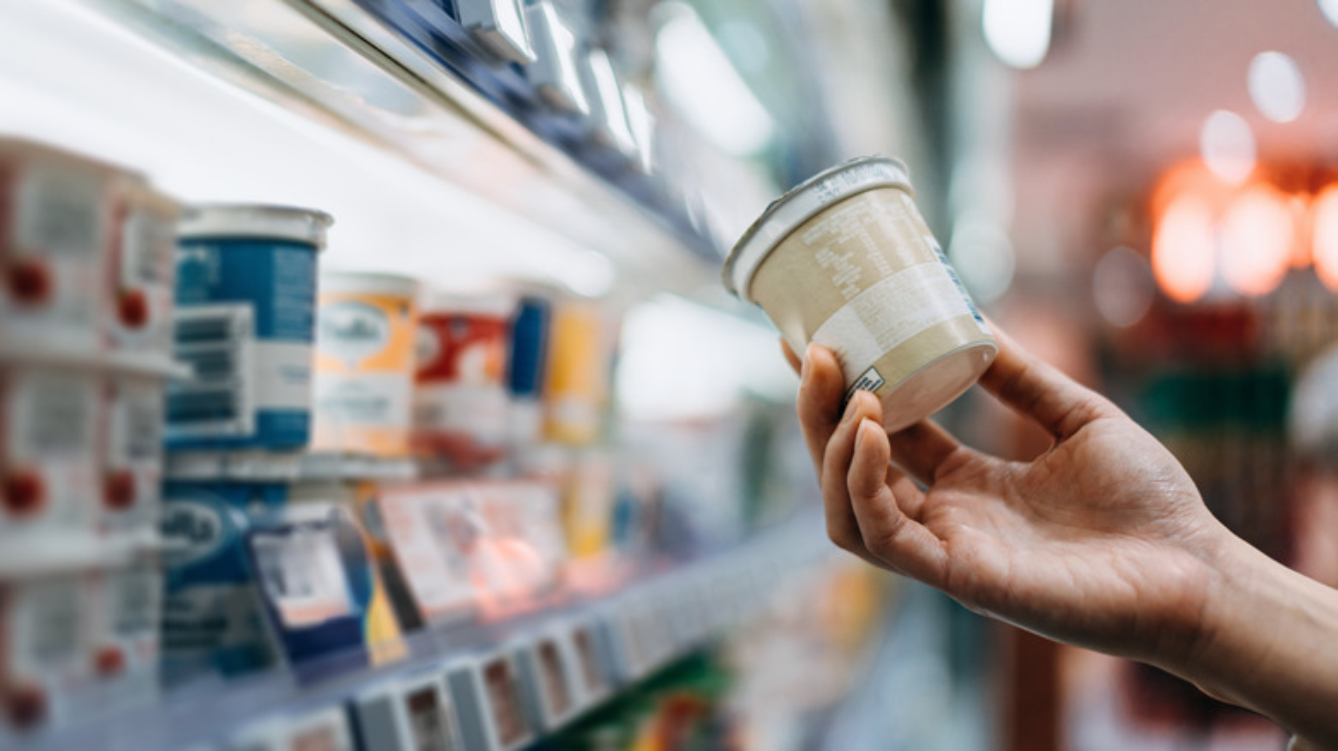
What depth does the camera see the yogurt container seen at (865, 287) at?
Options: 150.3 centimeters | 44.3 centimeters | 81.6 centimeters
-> 44.3 centimeters
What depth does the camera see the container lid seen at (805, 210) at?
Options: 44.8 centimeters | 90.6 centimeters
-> 44.8 centimeters
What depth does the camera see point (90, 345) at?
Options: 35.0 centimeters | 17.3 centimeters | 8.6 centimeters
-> 35.0 centimeters
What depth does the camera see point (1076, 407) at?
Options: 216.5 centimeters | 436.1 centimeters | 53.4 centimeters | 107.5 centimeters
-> 53.4 centimeters
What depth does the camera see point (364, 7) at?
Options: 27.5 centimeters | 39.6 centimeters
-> 39.6 centimeters
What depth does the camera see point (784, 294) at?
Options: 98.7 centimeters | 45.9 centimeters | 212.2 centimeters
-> 45.9 centimeters
